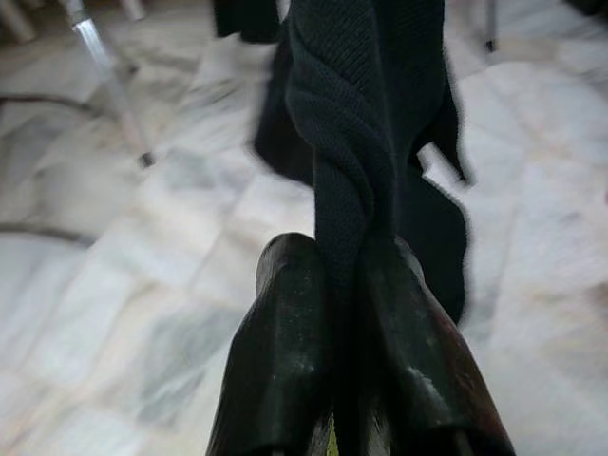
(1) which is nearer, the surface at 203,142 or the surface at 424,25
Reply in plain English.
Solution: It's the surface at 424,25.
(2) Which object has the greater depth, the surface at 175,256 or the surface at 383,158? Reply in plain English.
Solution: The surface at 175,256 is further.
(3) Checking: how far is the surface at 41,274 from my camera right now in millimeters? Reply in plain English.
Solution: About 823 mm.
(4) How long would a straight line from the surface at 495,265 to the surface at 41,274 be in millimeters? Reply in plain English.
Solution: Roughly 947 mm in a straight line.
